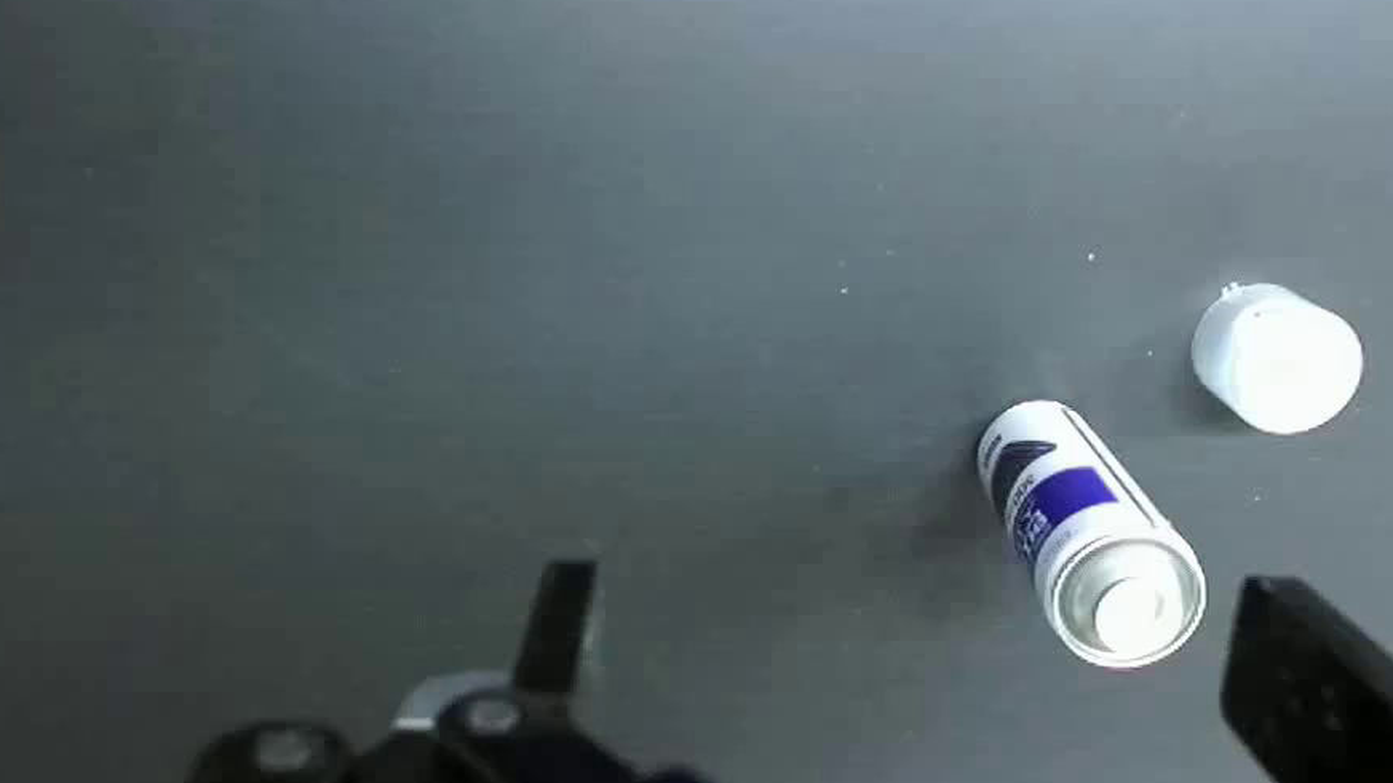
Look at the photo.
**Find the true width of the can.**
2.5 inches.

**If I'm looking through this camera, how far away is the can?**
18.2 inches.

